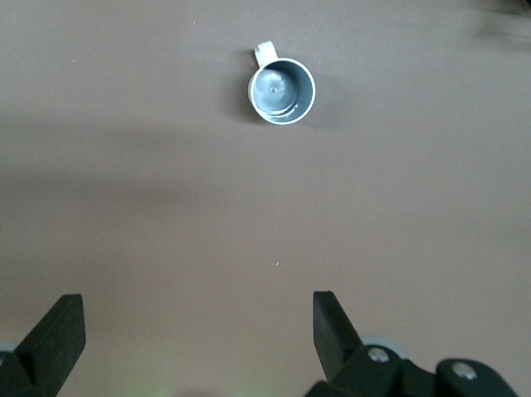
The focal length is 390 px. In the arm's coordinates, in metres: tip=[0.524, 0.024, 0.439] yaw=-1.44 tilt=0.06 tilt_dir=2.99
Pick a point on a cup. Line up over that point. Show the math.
Cup: pixel (282, 85)
Where the gripper would land: (220, 146)
Gap right in the image: about 0.093 m
Gap up in the image: about 0.092 m
Image right, in the arm's axes = (cos(yaw), sin(yaw)) = (cos(-1.44), sin(-1.44)) = (0.130, -0.991)
Image up, in the arm's axes = (-sin(yaw), cos(yaw)) = (0.991, 0.130)
Move = gap right * image right + gap up * image up = 0.093 * (0.130, -0.991) + 0.092 * (0.991, 0.130) = (0.103, -0.080) m
Goal = tip + move = (0.524, 0.024) + (0.103, -0.080) = (0.627, -0.056) m
Length of the move = sqrt(0.103^2 + (-0.080)^2) = 0.130 m
Lined up before moving (within 0.02 m)? 0.130 >= 0.02, so no
